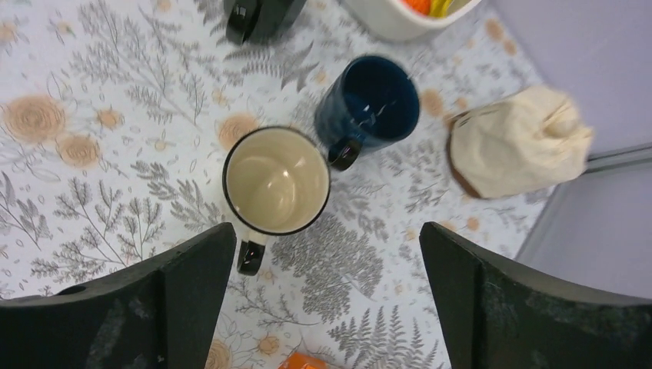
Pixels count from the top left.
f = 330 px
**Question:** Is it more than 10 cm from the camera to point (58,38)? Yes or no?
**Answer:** yes

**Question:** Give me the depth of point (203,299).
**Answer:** around 11.3 cm

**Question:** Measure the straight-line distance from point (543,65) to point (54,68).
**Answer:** around 67.0 cm

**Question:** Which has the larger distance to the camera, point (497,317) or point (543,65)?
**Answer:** point (543,65)

